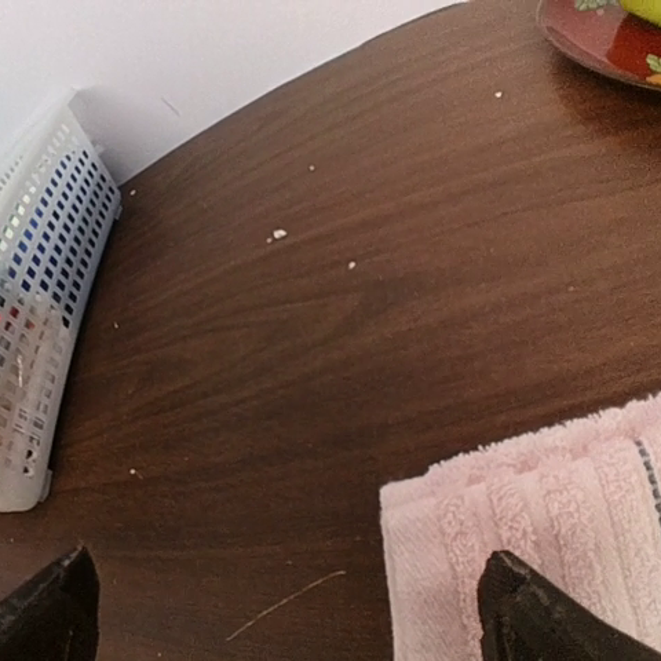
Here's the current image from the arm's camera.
Pushed sideways the short way to the frame's border, which border does the plate at (603,37) hit, right or left?
right
Which way does the plate at (603,37) travel if it's shoved inward, toward the photo's middle, left or right?
left
